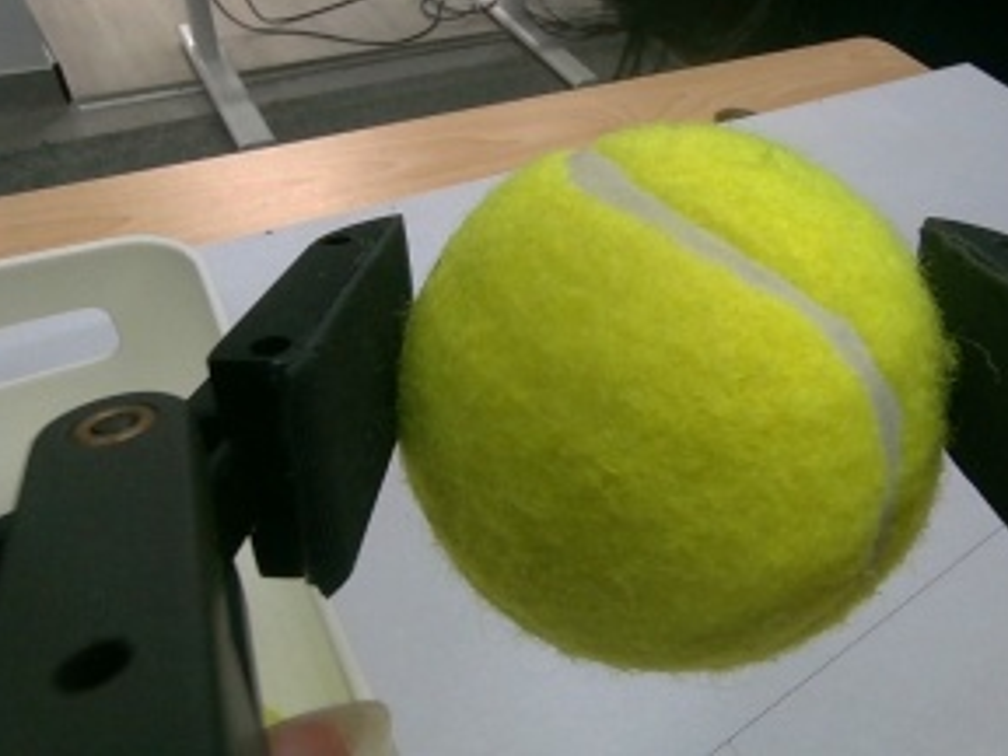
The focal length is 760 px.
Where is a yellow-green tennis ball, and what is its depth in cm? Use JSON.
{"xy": [677, 358], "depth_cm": 7.7}
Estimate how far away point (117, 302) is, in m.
0.233
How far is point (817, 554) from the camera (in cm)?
8.1
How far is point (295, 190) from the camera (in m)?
0.435
